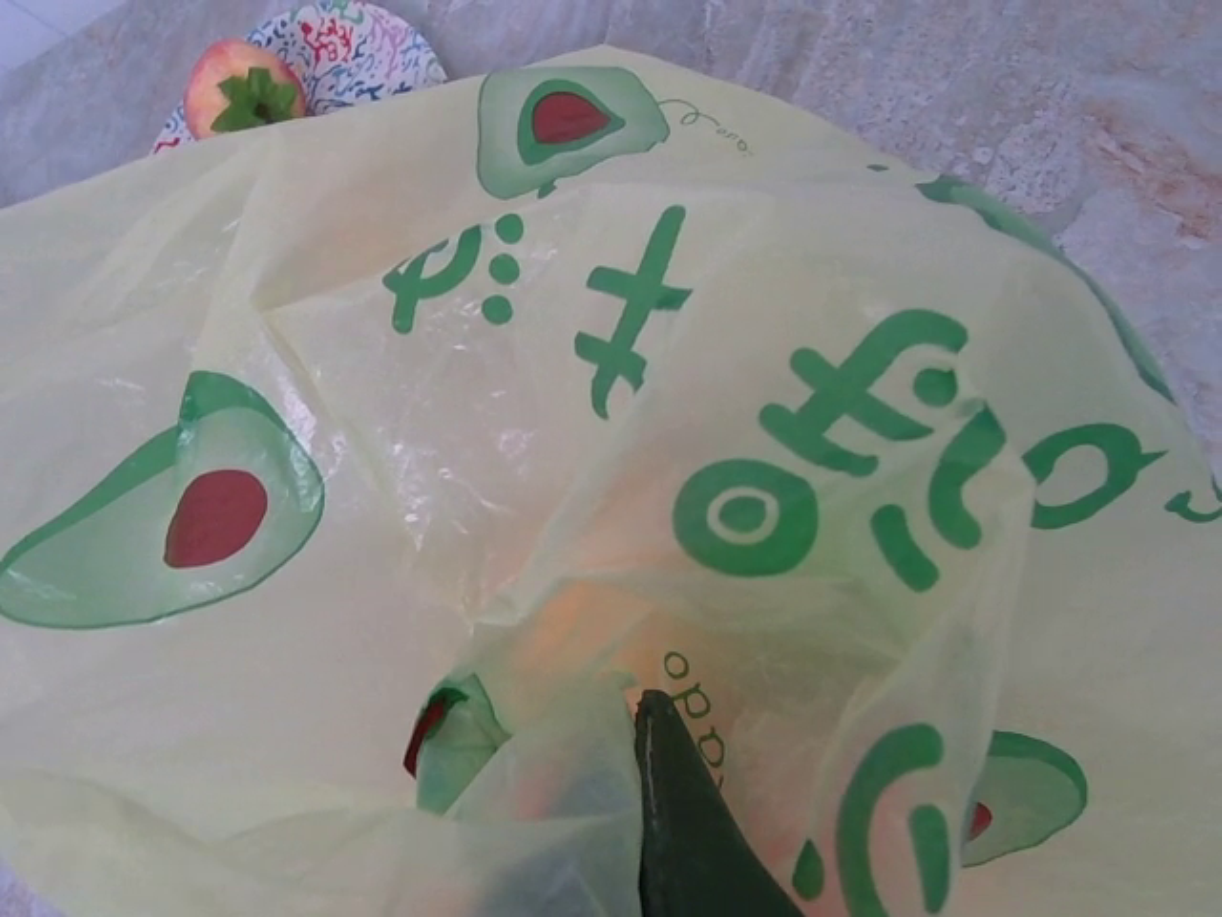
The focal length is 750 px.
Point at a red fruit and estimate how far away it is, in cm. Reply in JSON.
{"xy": [239, 86], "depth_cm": 34.4}
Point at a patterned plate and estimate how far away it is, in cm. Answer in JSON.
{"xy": [354, 56], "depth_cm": 37.8}
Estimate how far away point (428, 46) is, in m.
0.35
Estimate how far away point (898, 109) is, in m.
0.26
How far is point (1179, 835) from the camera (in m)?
0.19
